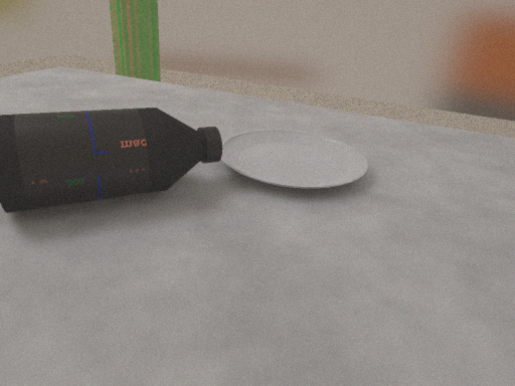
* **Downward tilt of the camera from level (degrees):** 28°
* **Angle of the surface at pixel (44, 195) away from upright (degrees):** 22°
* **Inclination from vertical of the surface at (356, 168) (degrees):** 63°
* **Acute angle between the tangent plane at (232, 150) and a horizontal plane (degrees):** 22°
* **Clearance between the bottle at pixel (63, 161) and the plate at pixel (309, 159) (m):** 0.013 metres
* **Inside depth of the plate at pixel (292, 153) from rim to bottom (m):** 0.009 metres
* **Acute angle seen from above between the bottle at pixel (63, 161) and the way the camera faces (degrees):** 62°
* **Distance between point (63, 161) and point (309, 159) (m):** 0.228 metres
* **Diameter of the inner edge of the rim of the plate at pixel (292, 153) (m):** 0.140 metres
